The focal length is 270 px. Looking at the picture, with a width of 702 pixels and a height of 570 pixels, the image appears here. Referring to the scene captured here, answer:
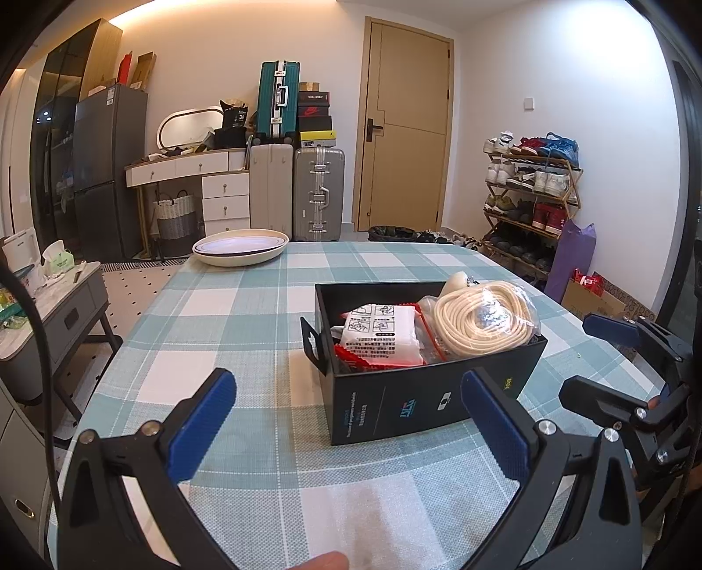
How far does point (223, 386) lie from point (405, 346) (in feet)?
0.365

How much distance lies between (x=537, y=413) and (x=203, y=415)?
269 mm

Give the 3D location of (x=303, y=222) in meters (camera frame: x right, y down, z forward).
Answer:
(-0.316, -0.481, 1.834)

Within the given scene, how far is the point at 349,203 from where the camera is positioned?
2331mm

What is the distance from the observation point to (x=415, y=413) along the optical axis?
170 millimetres

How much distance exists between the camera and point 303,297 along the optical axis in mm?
376

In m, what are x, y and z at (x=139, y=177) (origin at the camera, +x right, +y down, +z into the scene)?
(-1.510, -0.820, 1.375)

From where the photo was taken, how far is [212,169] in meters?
1.522

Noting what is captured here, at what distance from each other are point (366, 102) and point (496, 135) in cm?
112.1

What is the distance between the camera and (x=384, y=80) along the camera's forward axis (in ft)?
5.984

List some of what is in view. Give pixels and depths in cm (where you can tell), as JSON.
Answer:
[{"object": "black open box", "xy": [407, 403], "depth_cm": 16.3}, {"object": "cream plate", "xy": [240, 247]}, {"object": "shoe rack", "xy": [531, 197], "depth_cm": 132.6}]

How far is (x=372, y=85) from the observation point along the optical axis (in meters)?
1.832

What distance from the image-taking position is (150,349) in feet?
0.776

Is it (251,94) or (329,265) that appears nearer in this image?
(329,265)

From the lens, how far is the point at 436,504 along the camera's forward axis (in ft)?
0.421

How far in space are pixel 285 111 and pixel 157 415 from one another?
1.888 metres

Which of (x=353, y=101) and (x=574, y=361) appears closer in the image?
(x=574, y=361)

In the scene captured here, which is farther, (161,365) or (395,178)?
(395,178)
